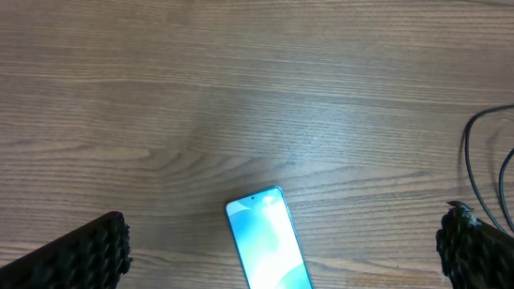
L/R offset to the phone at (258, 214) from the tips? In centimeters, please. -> It's 2.1 cm left.
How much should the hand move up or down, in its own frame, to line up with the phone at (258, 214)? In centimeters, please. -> Shift 20.3 cm down.
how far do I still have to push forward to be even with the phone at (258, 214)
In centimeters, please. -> Around 22.3 cm forward.
